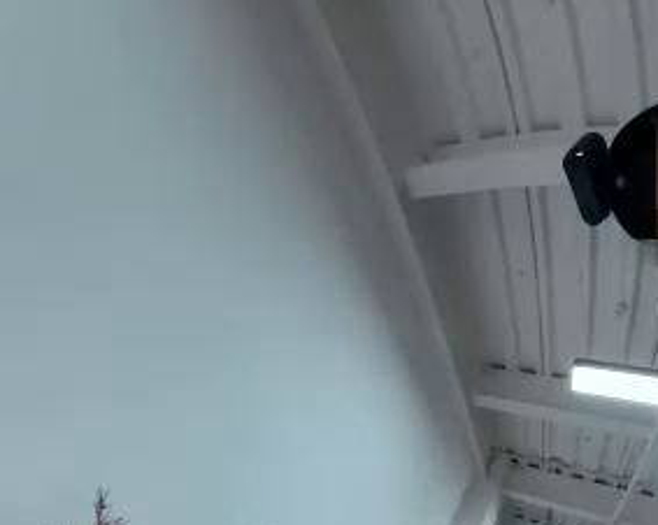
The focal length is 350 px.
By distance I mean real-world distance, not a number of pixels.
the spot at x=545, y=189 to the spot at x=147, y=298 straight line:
1.70 m.
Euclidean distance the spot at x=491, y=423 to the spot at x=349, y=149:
2.46 m.
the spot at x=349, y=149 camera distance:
1.66 m.
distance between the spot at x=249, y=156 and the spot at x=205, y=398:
0.85 m.
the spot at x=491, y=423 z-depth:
2.59 m.
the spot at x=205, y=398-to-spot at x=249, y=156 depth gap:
0.24 m.
